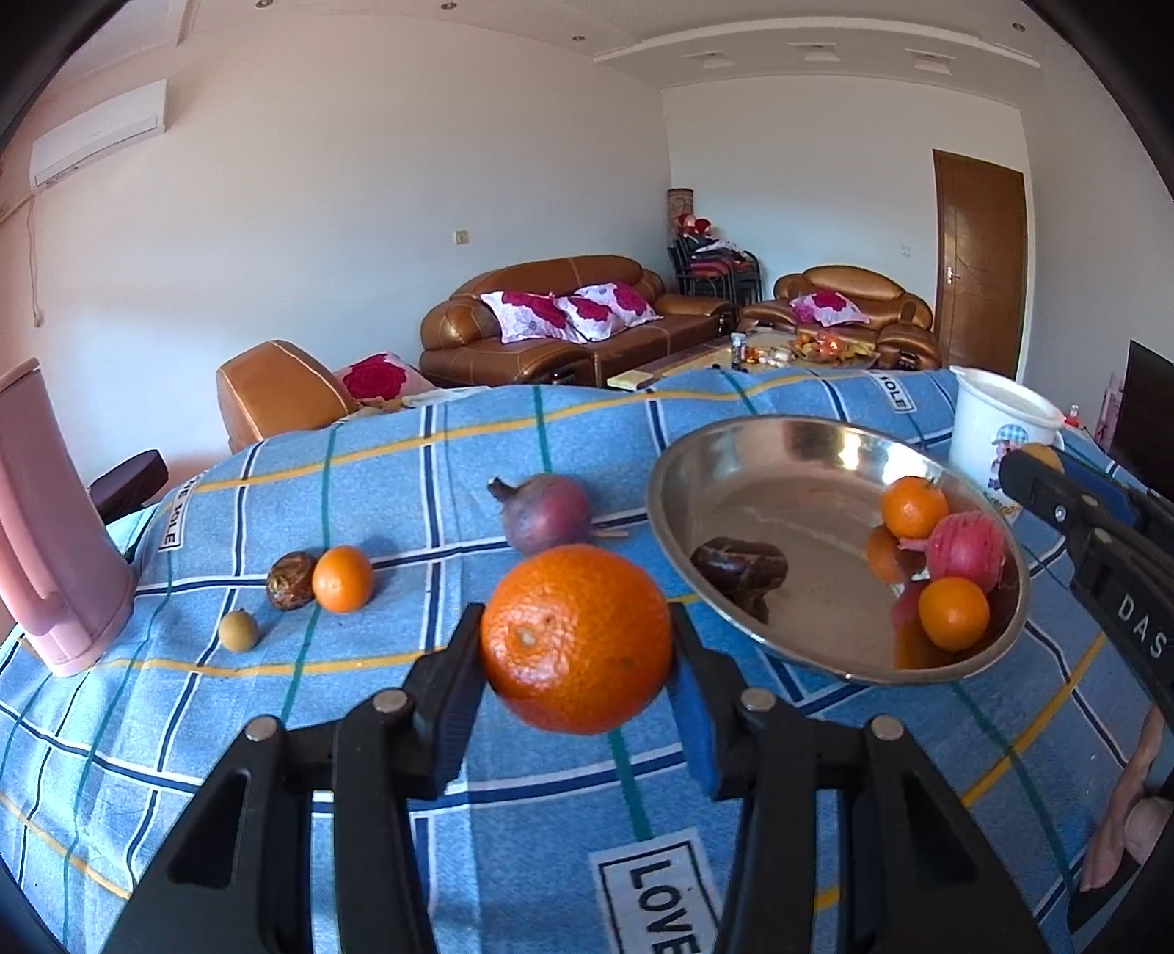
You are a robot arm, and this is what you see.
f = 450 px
Imagine someone sliding the large orange at pixel (577,634) over to the smooth orange at pixel (344,577). Right or left, in the image?
A. left
B. right
A. left

in this photo, which way does the smooth orange at pixel (344,577) have to slide to end up at the purple fruit at pixel (548,511): right or left?
A. right
B. left
A. right

Determine if the brown shell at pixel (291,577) sits right or left of the large orange at pixel (577,634) in the picture.
A. right
B. left
B. left

Is the large orange at pixel (577,634) too big across to fit between gripper fingers set to 9 cm?
A. Yes
B. No
B. No

To reach where the large orange at pixel (577,634) sits, must the brown shell move closer to the camera or farther from the camera?
A. farther
B. closer
B. closer

